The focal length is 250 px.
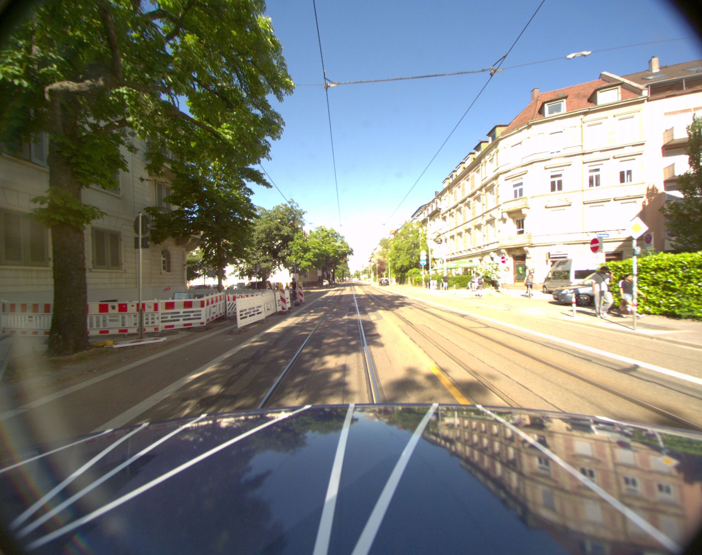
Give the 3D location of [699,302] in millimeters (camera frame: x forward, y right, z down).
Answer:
(7001, 9849, 633)

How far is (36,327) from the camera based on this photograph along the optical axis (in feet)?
21.8

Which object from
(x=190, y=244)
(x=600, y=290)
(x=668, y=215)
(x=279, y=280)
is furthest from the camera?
(x=279, y=280)

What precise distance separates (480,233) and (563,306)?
20215 mm

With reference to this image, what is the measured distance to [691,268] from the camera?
708 centimetres

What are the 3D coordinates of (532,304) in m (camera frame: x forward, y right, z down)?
(14.91, 10.92, 1.45)

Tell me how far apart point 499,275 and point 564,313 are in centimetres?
1450

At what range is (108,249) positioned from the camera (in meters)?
10.4

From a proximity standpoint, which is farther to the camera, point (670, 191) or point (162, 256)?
point (670, 191)

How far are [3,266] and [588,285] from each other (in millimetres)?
18239

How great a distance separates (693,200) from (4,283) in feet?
111

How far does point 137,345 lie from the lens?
6671 mm

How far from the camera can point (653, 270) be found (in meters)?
7.94

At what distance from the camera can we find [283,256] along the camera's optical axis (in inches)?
1371

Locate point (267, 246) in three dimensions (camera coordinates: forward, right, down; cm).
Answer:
(3254, -1113, -443)

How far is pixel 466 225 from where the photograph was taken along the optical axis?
33.5 metres

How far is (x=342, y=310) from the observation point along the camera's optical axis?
41.1 ft

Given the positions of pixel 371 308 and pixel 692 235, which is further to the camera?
pixel 692 235

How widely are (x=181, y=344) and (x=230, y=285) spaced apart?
2188 inches

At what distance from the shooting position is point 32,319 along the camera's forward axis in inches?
262

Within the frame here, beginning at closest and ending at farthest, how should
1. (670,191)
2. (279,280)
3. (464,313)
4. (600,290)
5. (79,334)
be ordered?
1. (79,334)
2. (600,290)
3. (464,313)
4. (670,191)
5. (279,280)

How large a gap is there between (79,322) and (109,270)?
266 inches

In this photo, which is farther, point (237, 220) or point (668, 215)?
point (668, 215)
